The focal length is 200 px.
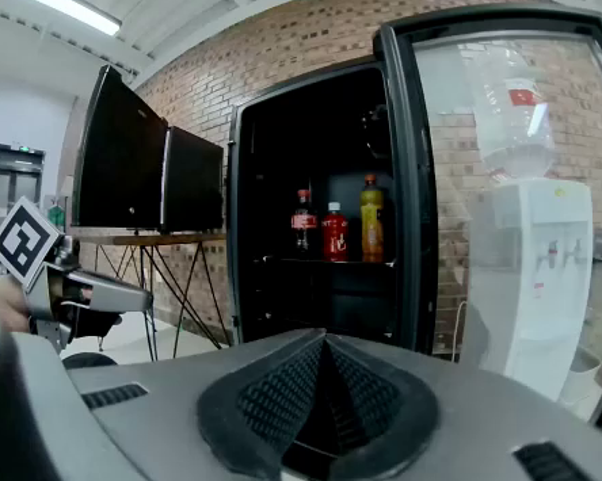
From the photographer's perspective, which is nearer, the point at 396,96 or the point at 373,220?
the point at 396,96

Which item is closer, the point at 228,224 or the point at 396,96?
the point at 396,96

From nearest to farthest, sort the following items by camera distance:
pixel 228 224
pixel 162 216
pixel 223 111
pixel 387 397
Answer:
1. pixel 387 397
2. pixel 228 224
3. pixel 162 216
4. pixel 223 111

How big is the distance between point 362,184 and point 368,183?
0.088m

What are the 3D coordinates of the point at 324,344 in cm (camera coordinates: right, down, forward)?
(1.1, 5.6, 10.3)

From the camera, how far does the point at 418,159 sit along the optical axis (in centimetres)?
24.7

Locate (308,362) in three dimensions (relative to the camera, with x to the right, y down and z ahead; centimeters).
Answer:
(0.2, 6.2, 9.6)

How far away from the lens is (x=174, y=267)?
5.067 ft

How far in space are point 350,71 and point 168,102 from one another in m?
2.108

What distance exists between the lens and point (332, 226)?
1.702 feet

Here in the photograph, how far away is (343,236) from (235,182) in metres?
0.291

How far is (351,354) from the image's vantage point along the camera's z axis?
0.286 ft

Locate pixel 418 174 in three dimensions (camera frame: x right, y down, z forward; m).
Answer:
(0.163, -0.093, 0.248)

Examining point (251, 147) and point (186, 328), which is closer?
point (251, 147)

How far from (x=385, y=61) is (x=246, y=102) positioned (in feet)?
1.057

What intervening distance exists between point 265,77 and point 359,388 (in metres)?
1.565

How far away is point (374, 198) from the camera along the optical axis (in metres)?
0.500

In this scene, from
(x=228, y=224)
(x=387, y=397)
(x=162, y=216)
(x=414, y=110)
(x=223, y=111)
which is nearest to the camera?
(x=387, y=397)

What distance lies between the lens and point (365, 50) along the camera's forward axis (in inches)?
33.92

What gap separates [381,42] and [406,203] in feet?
0.921

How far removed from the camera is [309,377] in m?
0.097

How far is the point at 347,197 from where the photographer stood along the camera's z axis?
2.082 feet

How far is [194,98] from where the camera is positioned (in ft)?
4.639
